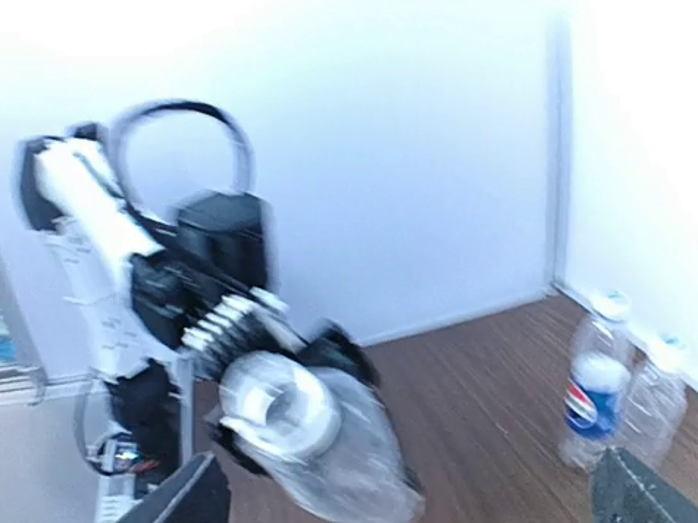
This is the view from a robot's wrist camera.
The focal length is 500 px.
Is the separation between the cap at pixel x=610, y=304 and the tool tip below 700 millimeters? yes
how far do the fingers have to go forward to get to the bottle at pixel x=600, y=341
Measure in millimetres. 319
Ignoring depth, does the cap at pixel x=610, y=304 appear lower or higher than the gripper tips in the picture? higher
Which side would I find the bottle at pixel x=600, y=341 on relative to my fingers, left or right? right
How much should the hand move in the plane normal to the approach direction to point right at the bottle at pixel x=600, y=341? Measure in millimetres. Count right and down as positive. (197, 217)
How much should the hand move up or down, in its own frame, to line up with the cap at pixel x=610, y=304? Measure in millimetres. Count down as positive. 173
